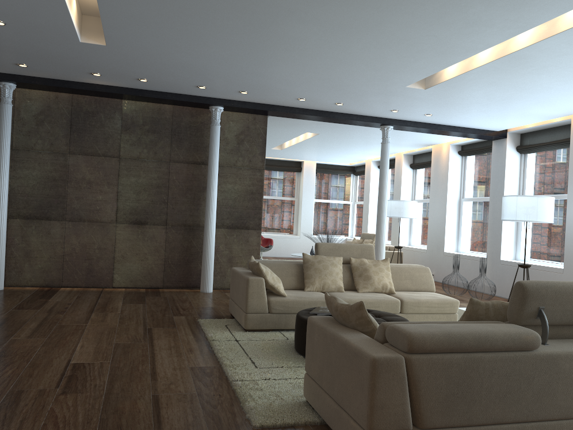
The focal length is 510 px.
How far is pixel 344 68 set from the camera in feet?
19.5

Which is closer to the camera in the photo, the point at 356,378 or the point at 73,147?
the point at 356,378

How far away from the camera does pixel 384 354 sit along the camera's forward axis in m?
2.50

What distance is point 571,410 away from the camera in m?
2.78

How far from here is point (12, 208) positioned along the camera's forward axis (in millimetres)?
7442

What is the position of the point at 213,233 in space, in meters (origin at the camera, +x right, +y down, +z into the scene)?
(-1.14, 0.30, 7.95)

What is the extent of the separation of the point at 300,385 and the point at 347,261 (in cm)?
280

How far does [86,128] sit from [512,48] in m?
5.90

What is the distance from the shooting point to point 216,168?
314 inches

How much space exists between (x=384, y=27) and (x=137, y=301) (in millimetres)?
4603

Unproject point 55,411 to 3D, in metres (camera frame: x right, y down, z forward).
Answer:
(-1.38, 1.17, 3.05)

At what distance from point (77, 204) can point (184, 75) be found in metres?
2.69

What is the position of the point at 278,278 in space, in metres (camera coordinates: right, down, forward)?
(-0.08, 0.70, 5.57)

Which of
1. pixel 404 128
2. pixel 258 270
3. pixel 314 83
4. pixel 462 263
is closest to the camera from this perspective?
pixel 258 270

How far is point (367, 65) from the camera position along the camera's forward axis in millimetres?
5763

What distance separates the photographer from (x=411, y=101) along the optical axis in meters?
7.35

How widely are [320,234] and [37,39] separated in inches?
405

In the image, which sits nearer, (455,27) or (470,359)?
(470,359)

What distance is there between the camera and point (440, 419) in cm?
255

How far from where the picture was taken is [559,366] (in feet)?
9.03

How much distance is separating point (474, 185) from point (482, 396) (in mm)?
8738

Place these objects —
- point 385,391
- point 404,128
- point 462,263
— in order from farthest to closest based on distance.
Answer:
1. point 462,263
2. point 404,128
3. point 385,391

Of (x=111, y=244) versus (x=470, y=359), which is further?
(x=111, y=244)
